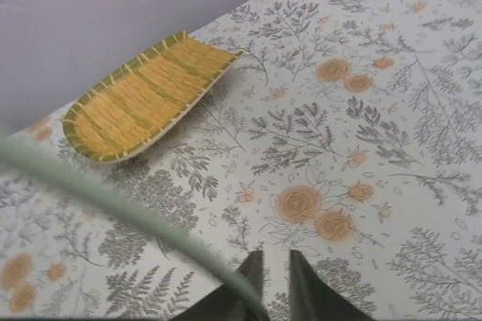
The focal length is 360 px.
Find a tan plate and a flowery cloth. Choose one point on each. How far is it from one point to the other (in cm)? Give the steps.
Tan plate: pixel (135, 104), depth ~ 46.4 cm
Flowery cloth: pixel (386, 134), depth ~ 34.1 cm
Gap across the image ~ 29.2 cm
Depth gap = 46.4 - 34.1 = 12.3 cm
Straight-line distance = sqrt(gap across the image**2 + depth gap**2) = sqrt(29.2**2 + 12.3**2) = 31.7 cm
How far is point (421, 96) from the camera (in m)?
0.355
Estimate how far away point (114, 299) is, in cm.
32.2
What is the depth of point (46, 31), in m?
0.499
